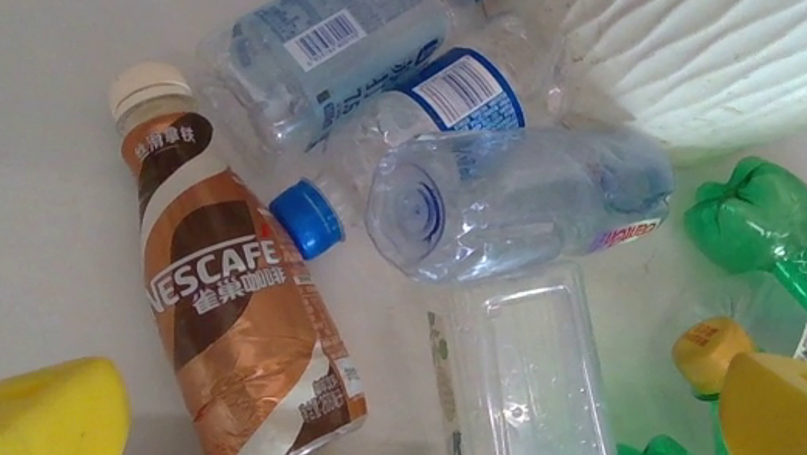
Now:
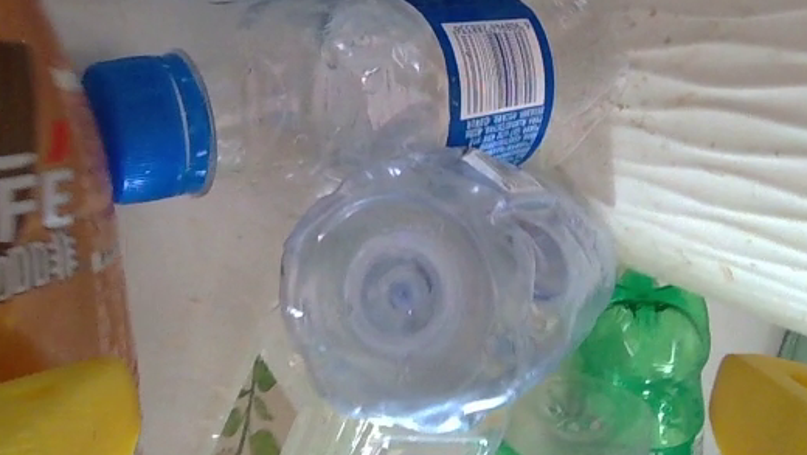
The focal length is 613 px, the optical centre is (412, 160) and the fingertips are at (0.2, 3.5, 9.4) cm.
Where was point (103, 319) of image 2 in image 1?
[307, 305]
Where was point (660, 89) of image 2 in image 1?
[586, 33]
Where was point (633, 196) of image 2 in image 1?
[637, 104]
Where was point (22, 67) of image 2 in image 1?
[245, 208]
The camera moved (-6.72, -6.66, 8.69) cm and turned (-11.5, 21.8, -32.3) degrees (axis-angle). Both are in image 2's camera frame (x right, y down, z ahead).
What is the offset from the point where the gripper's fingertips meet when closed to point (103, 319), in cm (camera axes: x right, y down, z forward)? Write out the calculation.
Match in image 1: (307, 305)
Lens distortion: small
Corrected for the turn = (307, 305) rotated by (11.5, -21.8, 32.3) degrees = (14, 36)
Disparity in y = 36 - 319 = -283 px
Pixels from centre = 36 - 160 = -124 px
Depth = (focal length * move down - pixels from centre * move ahead) / disparity = (613 * (-6.66) - (-124) * 8.69) / (-283) = (-4082.58 - (-1077.56)) / (-283) = -3005.02 / (-283) = 10.6 cm
Right of the camera = (x - centre x) * depth / focal length = (103 - 412) * 10.6 / 613 = -5.3 cm
Down from the camera = (y - centre y) * depth / focal length = (319 - 160) * 10.6 / 613 = 2.7 cm
From the fingertips = (right, down, depth) - fingertips = (-5.3, 2.7, 10.6) - (0.2, 3.5, 9.4) = (-5.5, -0.8, 1.2) cm
Between the fingers? no
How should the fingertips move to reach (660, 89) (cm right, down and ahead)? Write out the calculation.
Match in image 1: (586, 33)
Lens distortion: small
Corrected for the turn = (586, 33) rotated by (11.5, -21.8, 32.3) degrees = (437, -36)
Disparity in x = 437 - 660 = -223 px
Pixels from centre = 437 - 412 = 25 px
Depth = (focal length * move right - pixels from centre * move ahead) / disparity = (613 * (-6.72) - 25 * 8.69) / (-223) = (-4119.36 - 217.25) / (-223) = -4336.61 / (-223) = 19.4 cm
Right of the camera = (x - centre x) * depth / focal length = (660 - 412) * 19.4 / 613 = 7.8 cm
Down from the camera = (y - centre y) * depth / focal length = (89 - 160) * 19.4 / 613 = -2.2 cm
From the fingertips = (right, down, depth) - fingertips = (7.8, -2.2, 19.4) - (0.2, 3.5, 9.4) = (7.6, -5.7, 10.0) cm
Between the fingers? no
